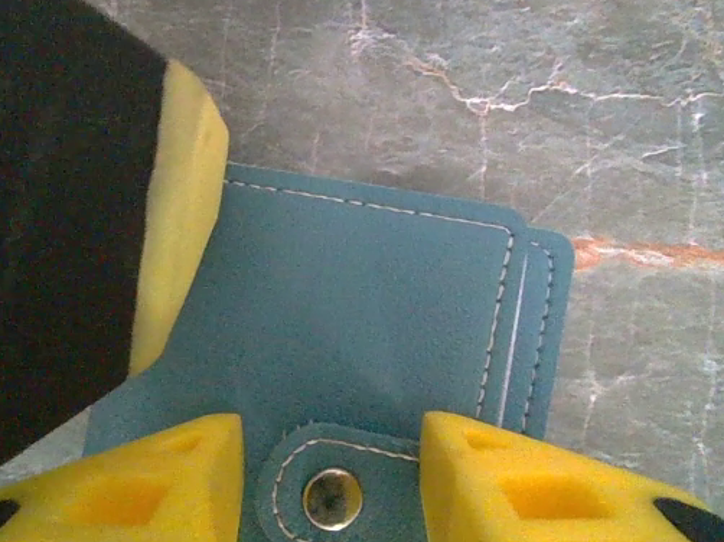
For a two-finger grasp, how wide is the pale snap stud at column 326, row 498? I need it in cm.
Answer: 1.0 centimetres
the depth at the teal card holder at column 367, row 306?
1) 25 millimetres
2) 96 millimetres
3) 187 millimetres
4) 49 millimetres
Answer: 2
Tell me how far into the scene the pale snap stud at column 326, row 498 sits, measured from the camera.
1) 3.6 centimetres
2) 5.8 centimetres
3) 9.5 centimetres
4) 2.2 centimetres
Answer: 3
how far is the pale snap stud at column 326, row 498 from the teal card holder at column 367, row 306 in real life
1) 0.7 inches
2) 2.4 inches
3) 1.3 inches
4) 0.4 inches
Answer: 3
